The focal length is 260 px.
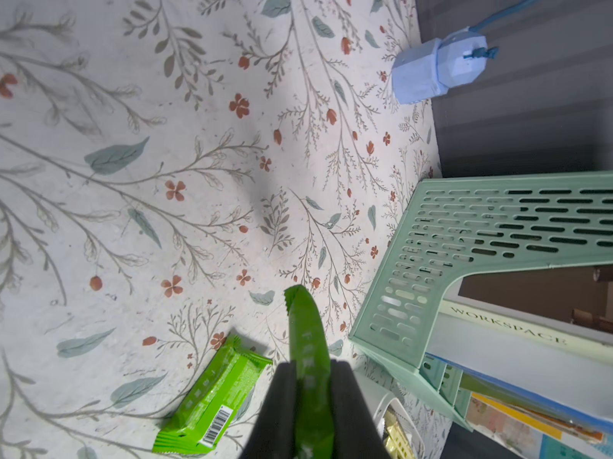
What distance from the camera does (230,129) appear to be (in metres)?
0.20

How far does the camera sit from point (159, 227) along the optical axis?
0.17 m

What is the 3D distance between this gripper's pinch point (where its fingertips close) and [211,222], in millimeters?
135

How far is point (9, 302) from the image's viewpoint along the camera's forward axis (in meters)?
0.13

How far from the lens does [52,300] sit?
140 millimetres

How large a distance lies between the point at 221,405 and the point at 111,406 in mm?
70

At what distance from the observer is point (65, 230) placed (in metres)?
0.14

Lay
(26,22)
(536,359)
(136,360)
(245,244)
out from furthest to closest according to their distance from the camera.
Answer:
(536,359), (245,244), (136,360), (26,22)

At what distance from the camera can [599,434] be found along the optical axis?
0.875 ft

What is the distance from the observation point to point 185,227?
0.18m

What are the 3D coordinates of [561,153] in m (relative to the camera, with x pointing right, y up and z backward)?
(0.378, 0.106, -0.376)

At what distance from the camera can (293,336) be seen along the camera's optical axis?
10.2 cm

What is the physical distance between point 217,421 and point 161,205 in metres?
0.15

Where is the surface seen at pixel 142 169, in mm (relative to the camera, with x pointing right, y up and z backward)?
(-103, 35, -162)

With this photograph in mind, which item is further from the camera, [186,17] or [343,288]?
[343,288]

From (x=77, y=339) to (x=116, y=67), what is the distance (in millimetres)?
149

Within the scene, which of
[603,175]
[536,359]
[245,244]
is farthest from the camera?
[603,175]

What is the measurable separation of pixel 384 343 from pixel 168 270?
240 mm

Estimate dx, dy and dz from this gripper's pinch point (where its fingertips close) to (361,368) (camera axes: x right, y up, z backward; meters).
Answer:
(0.074, -0.128, -0.256)

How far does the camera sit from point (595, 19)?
0.29 m

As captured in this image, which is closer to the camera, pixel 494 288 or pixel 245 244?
pixel 245 244

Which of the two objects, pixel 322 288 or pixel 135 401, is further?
pixel 322 288

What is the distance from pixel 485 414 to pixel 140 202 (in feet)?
1.86

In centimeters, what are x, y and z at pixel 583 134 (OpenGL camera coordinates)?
(38.3, 12.3, -35.0)

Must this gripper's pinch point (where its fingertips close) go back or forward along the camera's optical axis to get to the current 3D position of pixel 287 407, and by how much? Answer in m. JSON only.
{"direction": "back", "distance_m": 0.025}

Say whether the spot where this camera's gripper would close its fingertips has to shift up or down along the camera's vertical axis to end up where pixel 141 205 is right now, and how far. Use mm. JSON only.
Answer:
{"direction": "up", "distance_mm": 65}

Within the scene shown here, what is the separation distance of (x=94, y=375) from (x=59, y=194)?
0.10 metres
